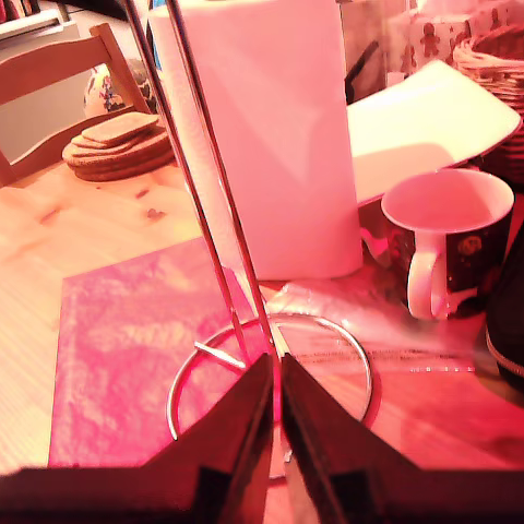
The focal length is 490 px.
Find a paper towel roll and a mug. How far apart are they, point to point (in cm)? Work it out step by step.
Paper towel roll: pixel (269, 55), depth: about 30.7 cm
Mug: pixel (449, 215), depth: about 36.3 cm
Gap in the image plane: about 16.2 cm
Depth gap = 36.3 - 30.7 = 5.6 cm
Straight-line distance = sqrt(gap in the image plane^2 + depth gap^2) = sqrt(16.2^2 + 5.6^2) = 17.1 cm
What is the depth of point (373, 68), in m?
0.625
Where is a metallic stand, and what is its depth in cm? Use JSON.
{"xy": [209, 348], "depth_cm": 36.8}
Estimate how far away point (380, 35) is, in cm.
63.9
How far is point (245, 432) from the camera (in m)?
0.089
